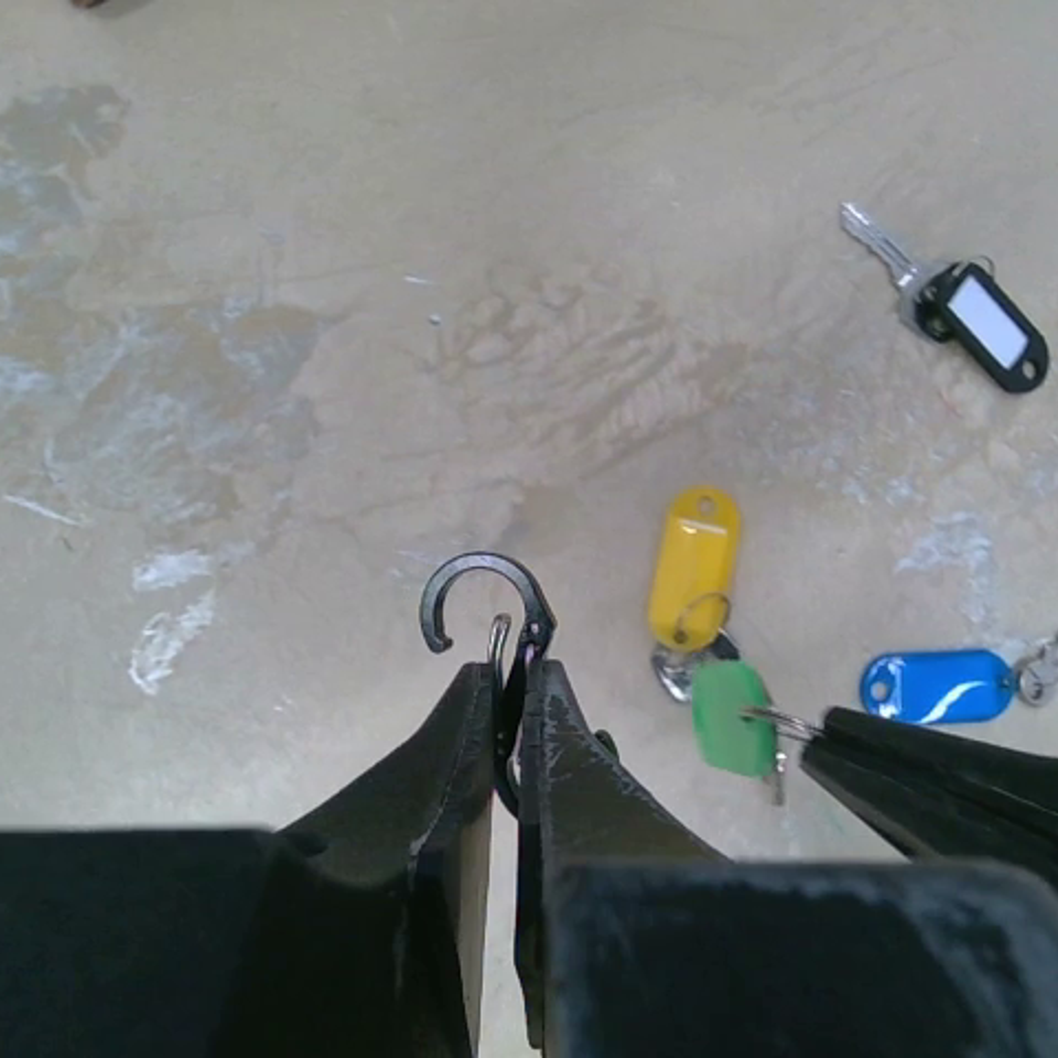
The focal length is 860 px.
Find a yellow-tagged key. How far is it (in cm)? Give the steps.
Position in the image: (691, 596)
Opposite edges: (682, 651), (706, 488)
Apparent span = sqrt((706 - 682)^2 + (651 - 488)^2) = 165 px
True span ≈ 4.9 cm
Distance from the camera = focal length * true span / apparent span = 860 * 4.9 / 165 = 25.5 cm
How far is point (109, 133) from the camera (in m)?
0.244
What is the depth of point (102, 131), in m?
0.244
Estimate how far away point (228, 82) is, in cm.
24.8
